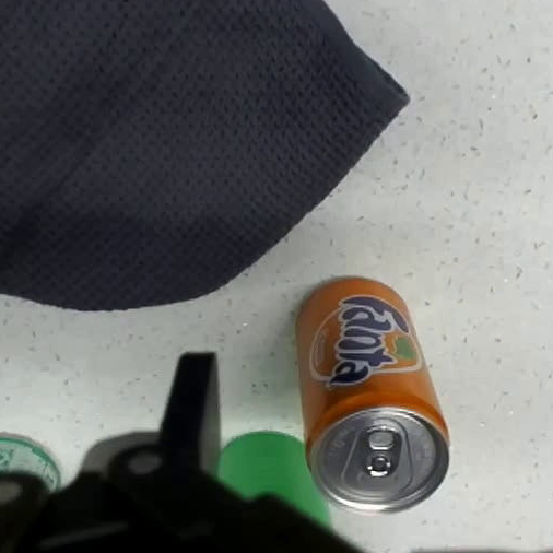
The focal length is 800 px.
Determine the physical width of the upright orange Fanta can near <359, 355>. 5.2 cm
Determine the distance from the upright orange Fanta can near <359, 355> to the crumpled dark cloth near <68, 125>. 14.5 cm
